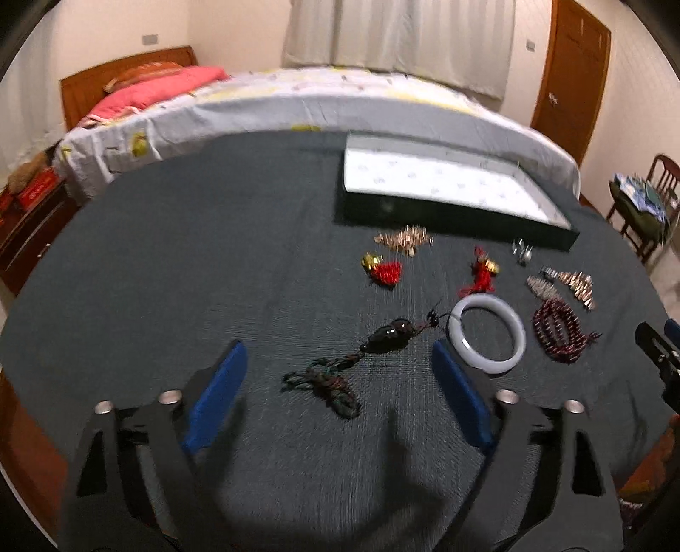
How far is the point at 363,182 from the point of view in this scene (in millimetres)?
325

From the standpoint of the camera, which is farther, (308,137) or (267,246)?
(308,137)

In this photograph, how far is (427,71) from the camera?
1.37m

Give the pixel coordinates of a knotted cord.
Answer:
(383, 338)

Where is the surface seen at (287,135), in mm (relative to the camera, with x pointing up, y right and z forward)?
(293, -112, 491)

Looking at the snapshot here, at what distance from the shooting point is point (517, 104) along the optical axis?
144.3 centimetres

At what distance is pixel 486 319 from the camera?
0.19 metres

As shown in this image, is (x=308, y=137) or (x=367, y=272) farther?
(x=308, y=137)

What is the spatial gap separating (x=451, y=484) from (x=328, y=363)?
0.375ft

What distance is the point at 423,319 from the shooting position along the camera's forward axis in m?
0.19

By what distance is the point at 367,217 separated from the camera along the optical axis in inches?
10.31

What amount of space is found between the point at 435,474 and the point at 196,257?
260 millimetres

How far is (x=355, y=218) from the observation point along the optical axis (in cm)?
26.4

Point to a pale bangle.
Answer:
[487,336]

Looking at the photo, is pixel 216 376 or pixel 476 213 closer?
pixel 216 376

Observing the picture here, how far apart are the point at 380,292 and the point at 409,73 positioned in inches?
76.46

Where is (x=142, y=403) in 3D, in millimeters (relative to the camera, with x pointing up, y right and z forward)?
(-89, -137, 126)

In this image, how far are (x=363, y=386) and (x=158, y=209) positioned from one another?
1.065 feet

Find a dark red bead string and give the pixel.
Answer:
[559, 336]

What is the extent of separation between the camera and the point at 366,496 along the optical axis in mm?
106
